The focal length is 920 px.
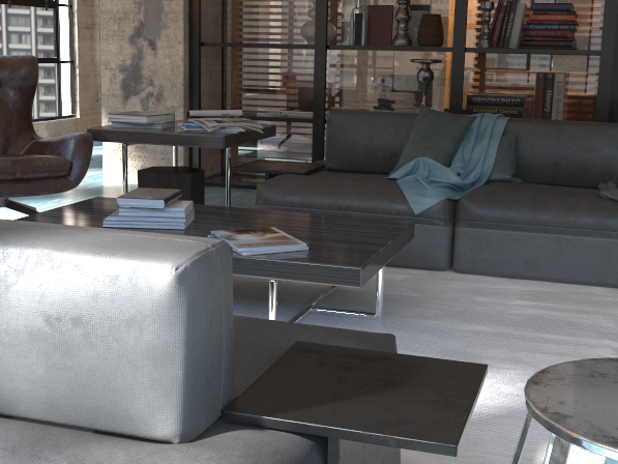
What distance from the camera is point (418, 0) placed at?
665 cm

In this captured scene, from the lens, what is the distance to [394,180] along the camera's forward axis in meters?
4.51

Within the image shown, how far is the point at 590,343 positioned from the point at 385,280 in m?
1.08

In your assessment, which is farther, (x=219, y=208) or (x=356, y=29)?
(x=356, y=29)

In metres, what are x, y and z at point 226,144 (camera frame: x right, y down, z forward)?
(-0.43, -0.45, 4.72)

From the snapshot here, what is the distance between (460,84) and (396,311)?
2844 millimetres

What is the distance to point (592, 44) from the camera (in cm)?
635

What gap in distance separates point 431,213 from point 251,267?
1.40 meters

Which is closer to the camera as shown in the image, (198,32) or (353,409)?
(353,409)

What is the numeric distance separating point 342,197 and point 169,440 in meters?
2.96

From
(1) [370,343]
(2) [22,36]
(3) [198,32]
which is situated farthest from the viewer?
(2) [22,36]

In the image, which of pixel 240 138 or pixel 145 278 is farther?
pixel 240 138

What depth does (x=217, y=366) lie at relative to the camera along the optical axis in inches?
61.6

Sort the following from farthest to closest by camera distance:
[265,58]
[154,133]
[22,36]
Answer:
1. [22,36]
2. [265,58]
3. [154,133]

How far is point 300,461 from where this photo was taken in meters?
1.52

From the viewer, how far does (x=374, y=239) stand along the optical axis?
344 centimetres

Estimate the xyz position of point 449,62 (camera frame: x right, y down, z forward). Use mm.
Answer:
(1020, -1227, 6660)

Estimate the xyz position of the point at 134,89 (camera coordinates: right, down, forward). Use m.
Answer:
(-1.28, -1.04, 6.68)

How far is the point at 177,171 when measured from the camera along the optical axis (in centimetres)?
496

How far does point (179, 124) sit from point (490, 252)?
1744 millimetres

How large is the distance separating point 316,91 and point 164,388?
5029 mm

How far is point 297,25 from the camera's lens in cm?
695

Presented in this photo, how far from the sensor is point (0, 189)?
4.56 m
